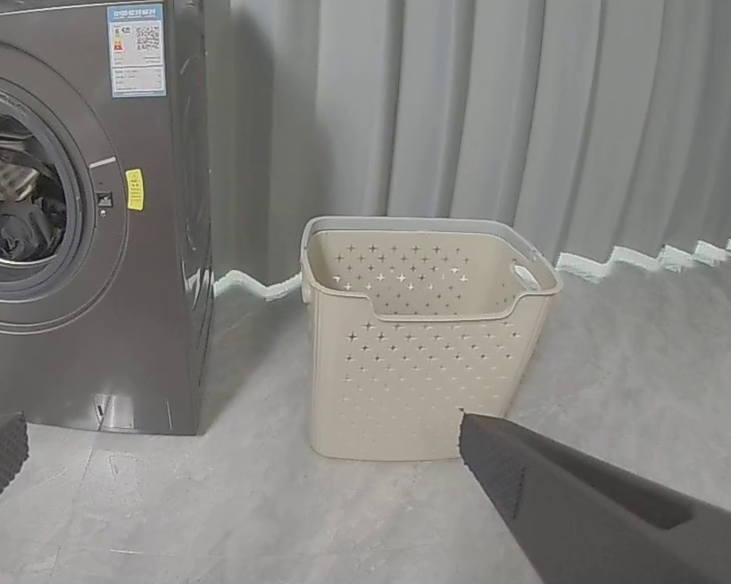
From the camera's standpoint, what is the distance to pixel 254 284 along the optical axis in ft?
4.111

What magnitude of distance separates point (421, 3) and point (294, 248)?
70.1 centimetres

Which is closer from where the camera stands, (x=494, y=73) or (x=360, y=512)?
(x=360, y=512)

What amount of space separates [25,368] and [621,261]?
171.6 centimetres

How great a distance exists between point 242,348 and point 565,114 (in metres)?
1.032

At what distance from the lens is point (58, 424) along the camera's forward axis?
28.58 inches

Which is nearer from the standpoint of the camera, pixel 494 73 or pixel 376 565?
pixel 376 565

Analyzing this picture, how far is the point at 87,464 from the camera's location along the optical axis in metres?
0.701

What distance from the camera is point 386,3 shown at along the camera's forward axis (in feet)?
3.124

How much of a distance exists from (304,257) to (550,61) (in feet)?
2.936

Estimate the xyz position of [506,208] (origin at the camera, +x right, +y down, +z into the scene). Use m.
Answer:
(0.400, -0.222, 1.312)

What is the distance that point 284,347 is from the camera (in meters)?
1.062

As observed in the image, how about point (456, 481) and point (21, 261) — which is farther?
point (456, 481)

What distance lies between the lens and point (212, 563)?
2.037ft

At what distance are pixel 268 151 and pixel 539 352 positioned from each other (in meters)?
0.808

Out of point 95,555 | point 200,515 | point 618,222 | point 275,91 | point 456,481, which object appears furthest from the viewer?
point 618,222

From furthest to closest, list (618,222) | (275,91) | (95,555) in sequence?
(618,222) > (275,91) > (95,555)

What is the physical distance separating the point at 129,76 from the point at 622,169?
54.38 inches

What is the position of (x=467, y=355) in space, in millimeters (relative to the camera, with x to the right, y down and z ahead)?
(151, 95, 716)

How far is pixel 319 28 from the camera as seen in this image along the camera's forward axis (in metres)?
0.987

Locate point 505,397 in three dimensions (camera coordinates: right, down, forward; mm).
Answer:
(228, 172, 778)

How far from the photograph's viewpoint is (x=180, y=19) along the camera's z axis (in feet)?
1.581

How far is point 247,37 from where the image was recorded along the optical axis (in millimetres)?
926
